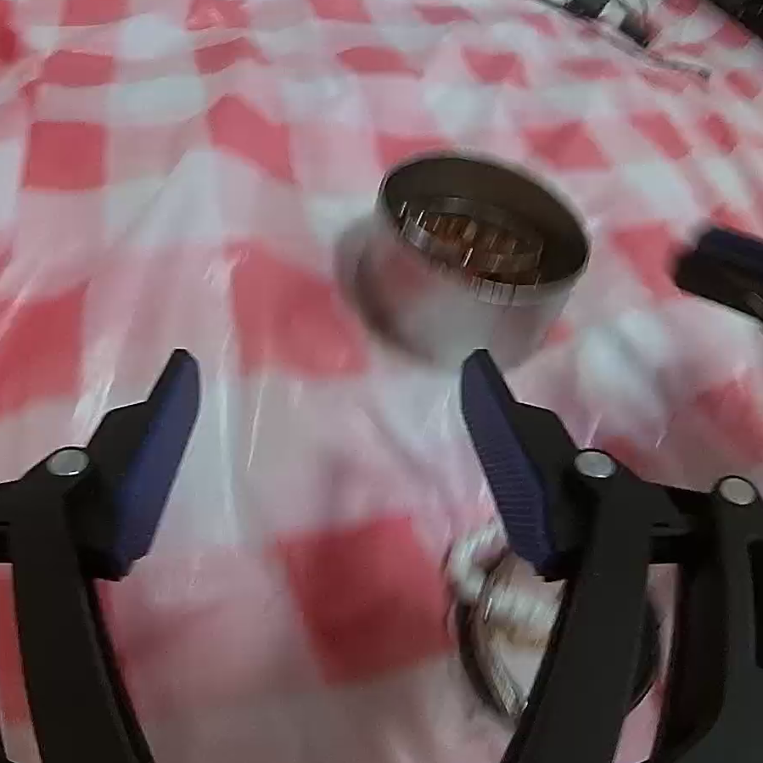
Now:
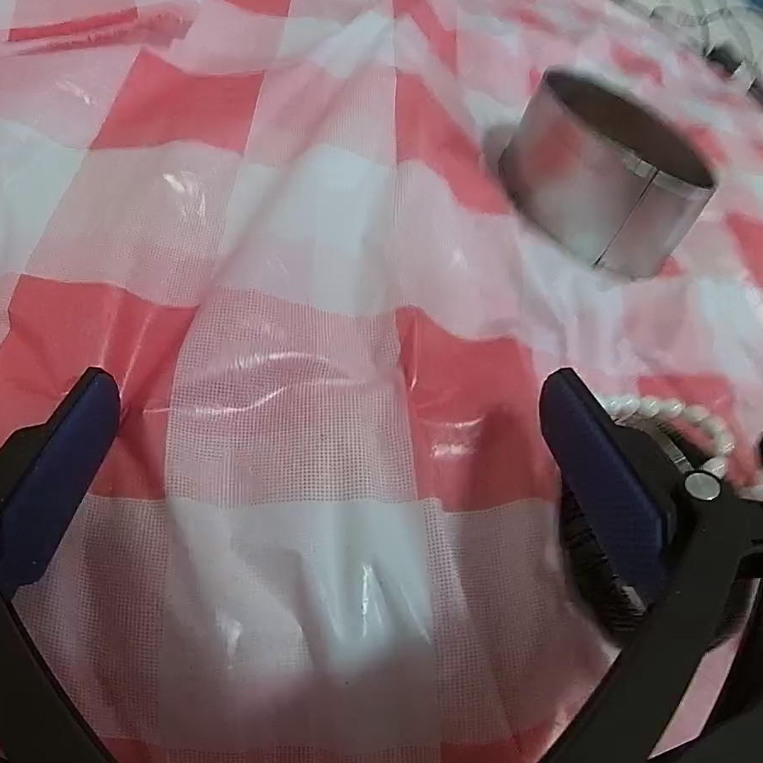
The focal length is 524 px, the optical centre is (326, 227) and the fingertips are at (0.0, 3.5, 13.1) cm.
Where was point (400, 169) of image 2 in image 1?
[247, 384]
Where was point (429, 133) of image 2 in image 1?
[272, 311]
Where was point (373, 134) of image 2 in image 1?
[217, 338]
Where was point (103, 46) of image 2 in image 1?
out of view
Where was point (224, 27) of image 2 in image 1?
[43, 231]
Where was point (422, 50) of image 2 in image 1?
[251, 183]
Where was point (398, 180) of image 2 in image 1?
[248, 399]
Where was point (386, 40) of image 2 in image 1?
[210, 197]
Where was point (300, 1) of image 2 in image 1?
[117, 150]
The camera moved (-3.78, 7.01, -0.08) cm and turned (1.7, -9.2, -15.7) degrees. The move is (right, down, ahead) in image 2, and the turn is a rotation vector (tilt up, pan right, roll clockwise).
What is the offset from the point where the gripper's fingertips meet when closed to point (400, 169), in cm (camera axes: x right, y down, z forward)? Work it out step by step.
Same point in image 1: (247, 384)
Lens distortion: small
Without the rotation = (247, 384) rotated by (-1.7, 9.2, 15.7) degrees = (289, 382)
Parallax in y = 382 - 169 = 213 px
Pixels from centre = 382 - 227 = 155 px
Depth = (focal length * move down - pixels from centre * move ahead) / parallax = (524 * 7.01 - 155 * (-0.08)) / 213 = (3673.24 - (-12.4)) / 213 = 3685.64 / 213 = 17.3 cm
Right of the camera = (x - centre x) * depth / focal length = (400 - 326) * 17.3 / 524 = 2.4 cm
Down from the camera = (y - centre y) * depth / focal length = (169 - 227) * 17.3 / 524 = -1.9 cm
From the fingertips = (right, down, depth) - fingertips = (2.4, -1.9, 17.3) - (0.0, 3.5, 13.1) = (2.4, -5.4, 4.2) cm
Is that point where the fingertips would close? no
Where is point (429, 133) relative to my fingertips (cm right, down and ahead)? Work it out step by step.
Same point in image 1: (272, 311)
Lens distortion: small
Without the rotation = (272, 311) rotated by (-1.7, 9.2, 15.7) degrees = (332, 320)
Parallax in y = 320 - 133 = 187 px
Pixels from centre = 320 - 227 = 93 px
Depth = (focal length * move down - pixels from centre * move ahead) / parallax = (524 * 7.01 - 93 * (-0.08)) / 187 = (3673.24 - (-7.44)) / 187 = 3680.68 / 187 = 19.7 cm
Right of the camera = (x - centre x) * depth / focal length = (429 - 326) * 19.7 / 524 = 3.9 cm
Down from the camera = (y - centre y) * depth / focal length = (133 - 227) * 19.7 / 524 = -3.5 cm
From the fingertips = (right, down, depth) - fingertips = (3.9, -3.5, 19.7) - (0.0, 3.5, 13.1) = (3.9, -7.0, 6.6) cm
Is that point where the fingertips would close? no
